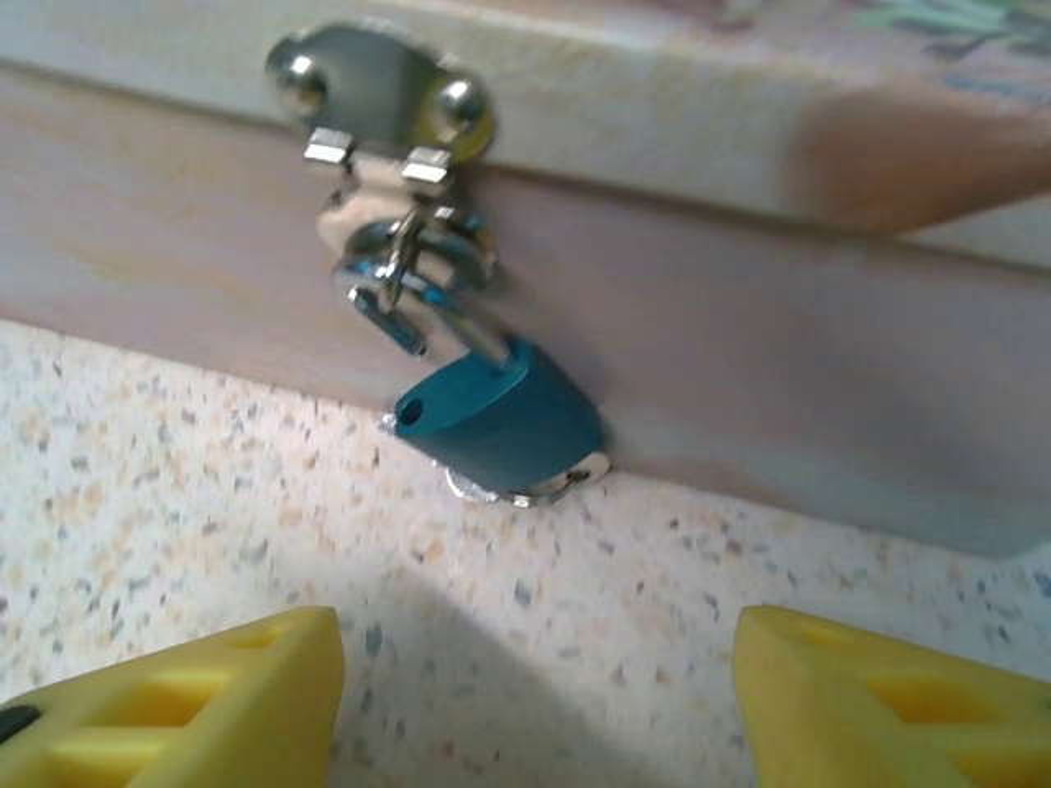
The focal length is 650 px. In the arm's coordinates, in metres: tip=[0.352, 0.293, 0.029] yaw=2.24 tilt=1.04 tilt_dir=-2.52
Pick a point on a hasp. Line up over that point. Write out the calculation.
Hasp: pixel (375, 91)
Going straight down, the gripper lands at: (529, 664)
Error right in the picture ≈ -0.019 m
Error up in the picture ≈ 0.034 m
Picture right, in the arm's axes = (cos(yaw), sin(yaw)) = (cos(2.24), sin(2.24)) = (-0.620, 0.784)
Picture up, in the arm's axes = (-sin(yaw), cos(yaw)) = (-0.784, -0.620)
Move = error right * picture right + error up * picture up = -0.019 * (-0.620, 0.784) + 0.034 * (-0.784, -0.620) = (-0.015, -0.036) m
New position = tip + move = (0.352, 0.293) + (-0.015, -0.036) = (0.337, 0.257) m
Length of the move = sqrt((-0.015)^2 + (-0.036)^2) = 0.039 m
Lined up before the move (within 0.02 m)? 0.039 >= 0.02, so no
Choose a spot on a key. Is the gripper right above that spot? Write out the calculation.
Key: pixel (523, 486)
Going straight down, the gripper lands at: (529, 664)
Error right in the picture ≈ -0.002 m
Error up in the picture ≈ 0.026 m
Picture right, in the arm's axes = (cos(yaw), sin(yaw)) = (cos(2.24), sin(2.24)) = (-0.620, 0.784)
Picture up, in the arm's axes = (-sin(yaw), cos(yaw)) = (-0.784, -0.620)
Move = error right * picture right + error up * picture up = -0.002 * (-0.620, 0.784) + 0.026 * (-0.784, -0.620) = (-0.019, -0.018) m
New position = tip + move = (0.352, 0.293) + (-0.019, -0.018) = (0.333, 0.275) m
Length of the move = sqrt((-0.019)^2 + (-0.018)^2) = 0.026 m
Lined up (within 0.02 m)? 0.026 >= 0.02, so no
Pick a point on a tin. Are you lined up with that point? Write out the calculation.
Tin: pixel (739, 314)
Going straight down, the gripper lands at: (529, 664)
Error right in the picture ≈ 0.022 m
Error up in the picture ≈ 0.029 m
Picture right, in the arm's axes = (cos(yaw), sin(yaw)) = (cos(2.24), sin(2.24)) = (-0.620, 0.784)
Picture up, in the arm's axes = (-sin(yaw), cos(yaw)) = (-0.784, -0.620)
Move = error right * picture right + error up * picture up = 0.022 * (-0.620, 0.784) + 0.029 * (-0.784, -0.620) = (-0.036, -0.001) m
New position = tip + move = (0.352, 0.293) + (-0.036, -0.001) = (0.316, 0.292) m
Length of the move = sqrt((-0.036)^2 + (-0.001)^2) = 0.036 m
Lined up (within 0.02 m)? 0.036 >= 0.02, so no
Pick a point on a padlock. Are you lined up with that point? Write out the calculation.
Padlock: pixel (501, 427)
Going straight down, the gripper lands at: (529, 664)
Error right in the picture ≈ -0.007 m
Error up in the picture ≈ 0.026 m
Picture right, in the arm's axes = (cos(yaw), sin(yaw)) = (cos(2.24), sin(2.24)) = (-0.620, 0.784)
Picture up, in the arm's axes = (-sin(yaw), cos(yaw)) = (-0.784, -0.620)
Move = error right * picture right + error up * picture up = -0.007 * (-0.620, 0.784) + 0.026 * (-0.784, -0.620) = (-0.016, -0.022) m
New position = tip + move = (0.352, 0.293) + (-0.016, -0.022) = (0.336, 0.271) m
Length of the move = sqrt((-0.016)^2 + (-0.022)^2) = 0.027 m
Lined up (within 0.02 m)? 0.027 >= 0.02, so no
